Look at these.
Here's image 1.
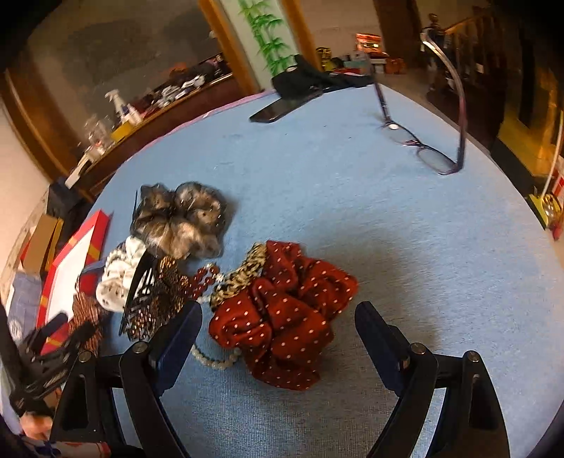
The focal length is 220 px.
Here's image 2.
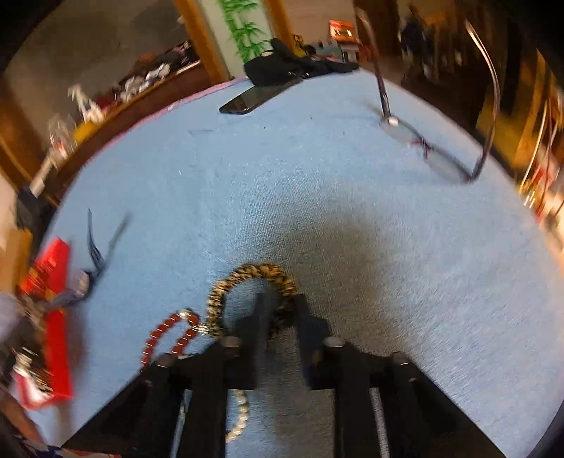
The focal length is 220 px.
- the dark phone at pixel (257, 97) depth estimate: 31.3 centimetres
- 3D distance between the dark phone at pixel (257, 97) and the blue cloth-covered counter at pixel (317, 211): 28.1 centimetres
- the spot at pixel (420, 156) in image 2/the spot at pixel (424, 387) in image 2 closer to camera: the spot at pixel (424, 387) in image 2
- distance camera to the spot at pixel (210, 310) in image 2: 13.5 centimetres
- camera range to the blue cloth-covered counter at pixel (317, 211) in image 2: 16.4 centimetres
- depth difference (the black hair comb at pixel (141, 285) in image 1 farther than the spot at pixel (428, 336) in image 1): 5.2 centimetres
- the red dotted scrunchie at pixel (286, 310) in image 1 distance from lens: 11.2 centimetres
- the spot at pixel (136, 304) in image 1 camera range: 15.0 centimetres
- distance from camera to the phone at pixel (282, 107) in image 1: 37.8 centimetres
